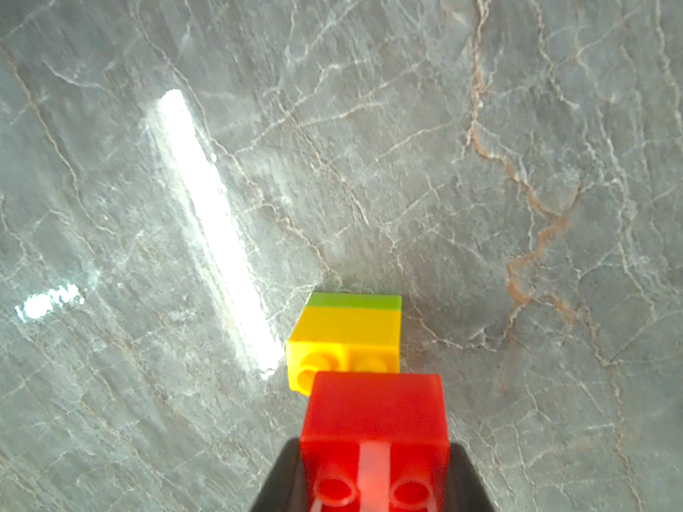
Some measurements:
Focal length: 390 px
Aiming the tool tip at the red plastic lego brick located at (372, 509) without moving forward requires 0mm to the left and 2mm down.
